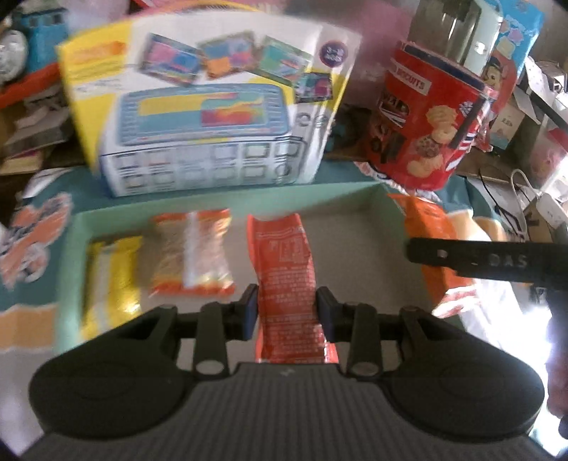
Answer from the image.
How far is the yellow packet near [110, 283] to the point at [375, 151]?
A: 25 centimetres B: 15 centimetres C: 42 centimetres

C

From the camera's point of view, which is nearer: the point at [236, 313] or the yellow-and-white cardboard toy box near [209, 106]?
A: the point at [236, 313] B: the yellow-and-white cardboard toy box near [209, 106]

A

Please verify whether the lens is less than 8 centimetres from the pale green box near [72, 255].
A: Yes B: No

B

